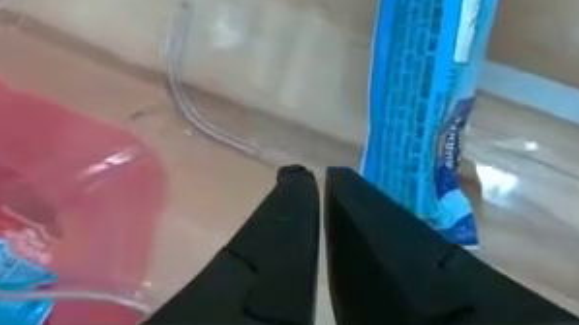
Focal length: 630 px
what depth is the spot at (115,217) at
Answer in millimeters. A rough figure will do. 243 mm
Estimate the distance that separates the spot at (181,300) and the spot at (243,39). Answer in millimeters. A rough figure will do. 154 mm
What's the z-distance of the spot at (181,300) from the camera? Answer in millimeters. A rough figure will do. 65 mm
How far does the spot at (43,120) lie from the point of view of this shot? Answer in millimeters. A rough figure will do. 242 mm
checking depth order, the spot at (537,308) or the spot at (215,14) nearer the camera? the spot at (537,308)
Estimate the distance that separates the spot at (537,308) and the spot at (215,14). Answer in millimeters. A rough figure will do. 166 mm
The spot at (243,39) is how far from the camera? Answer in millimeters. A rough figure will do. 209 mm
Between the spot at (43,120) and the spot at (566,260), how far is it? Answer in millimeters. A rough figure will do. 190 mm
